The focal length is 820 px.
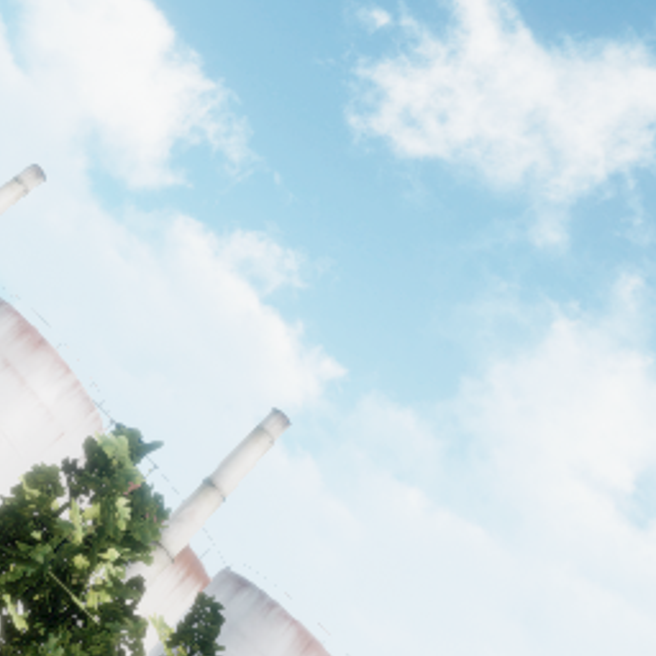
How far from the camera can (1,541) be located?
21.8 meters

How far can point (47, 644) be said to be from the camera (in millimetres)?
23498

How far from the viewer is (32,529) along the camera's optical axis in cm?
2219

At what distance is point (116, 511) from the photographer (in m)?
24.8

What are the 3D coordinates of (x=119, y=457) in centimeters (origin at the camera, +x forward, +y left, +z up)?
(2502, 653, -377)

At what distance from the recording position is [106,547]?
79.8ft

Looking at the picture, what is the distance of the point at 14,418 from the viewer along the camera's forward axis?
4966cm

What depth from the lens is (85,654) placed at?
79.0 ft

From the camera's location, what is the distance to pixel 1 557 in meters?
20.9

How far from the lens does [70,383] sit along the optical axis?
51895 mm

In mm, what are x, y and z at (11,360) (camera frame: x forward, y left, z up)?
(50081, 20296, -2039)

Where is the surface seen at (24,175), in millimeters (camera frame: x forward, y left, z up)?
(54418, 21783, 10750)

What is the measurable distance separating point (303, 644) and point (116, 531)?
31.9 meters
